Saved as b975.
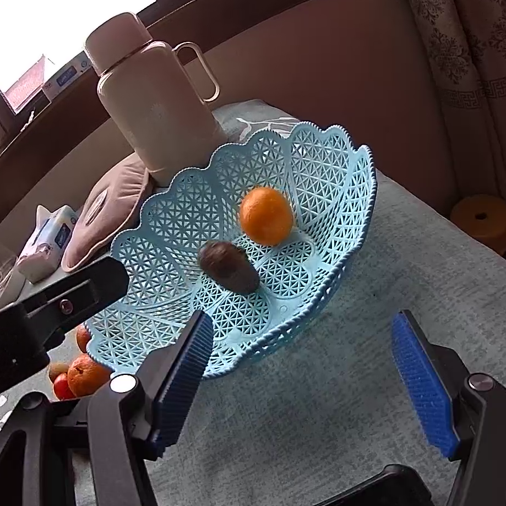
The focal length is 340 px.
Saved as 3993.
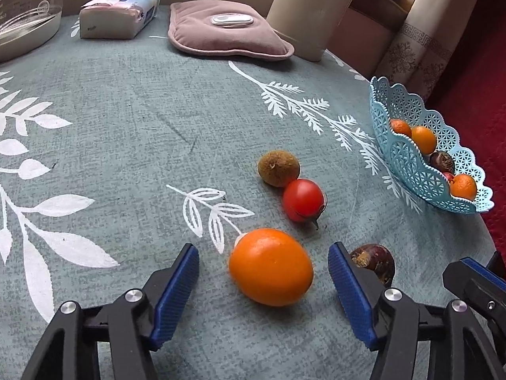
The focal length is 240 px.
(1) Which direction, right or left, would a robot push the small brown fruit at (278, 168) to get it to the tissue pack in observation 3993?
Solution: left
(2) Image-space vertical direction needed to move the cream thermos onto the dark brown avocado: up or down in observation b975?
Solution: down
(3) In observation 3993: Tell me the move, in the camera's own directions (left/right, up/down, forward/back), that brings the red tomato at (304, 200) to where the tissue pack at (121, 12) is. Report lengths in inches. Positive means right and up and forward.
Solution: [-8.2, 9.2, 2.9]
